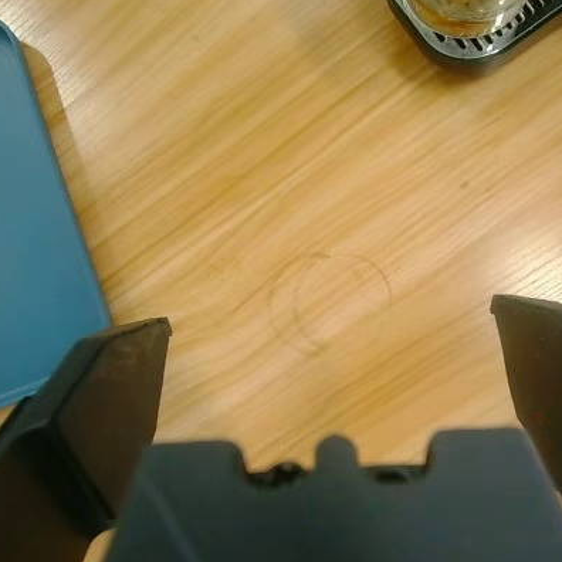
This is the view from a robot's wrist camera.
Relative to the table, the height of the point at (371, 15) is 0.0 in.
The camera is 9.5 in above the table.
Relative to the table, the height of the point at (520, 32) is 0.9 in.
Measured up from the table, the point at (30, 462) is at 7.0 in.
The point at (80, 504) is 6.6 in above the table.
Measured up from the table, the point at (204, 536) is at 7.8 in.
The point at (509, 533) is 7.7 in above the table.
